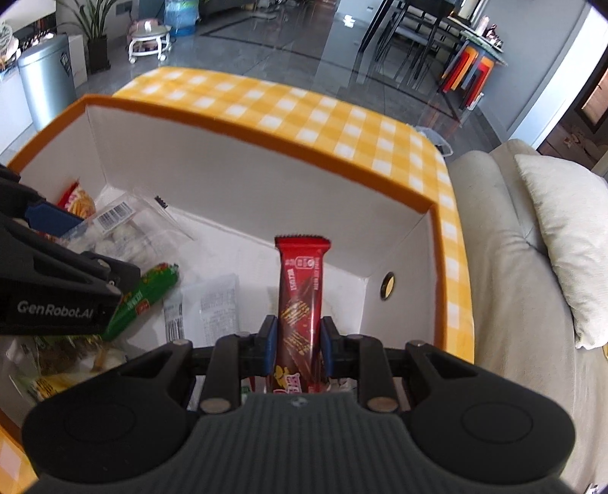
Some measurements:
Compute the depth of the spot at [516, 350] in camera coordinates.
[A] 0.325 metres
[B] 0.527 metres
[A] 0.325 metres
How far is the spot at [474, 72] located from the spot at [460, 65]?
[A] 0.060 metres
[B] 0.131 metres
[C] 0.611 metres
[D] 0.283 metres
[B] 0.131 metres
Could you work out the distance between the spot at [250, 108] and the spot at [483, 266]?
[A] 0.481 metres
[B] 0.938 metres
[A] 0.481 metres
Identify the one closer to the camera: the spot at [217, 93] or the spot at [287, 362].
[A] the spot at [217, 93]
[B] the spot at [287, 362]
[B] the spot at [287, 362]
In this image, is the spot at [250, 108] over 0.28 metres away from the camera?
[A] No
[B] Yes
[B] Yes
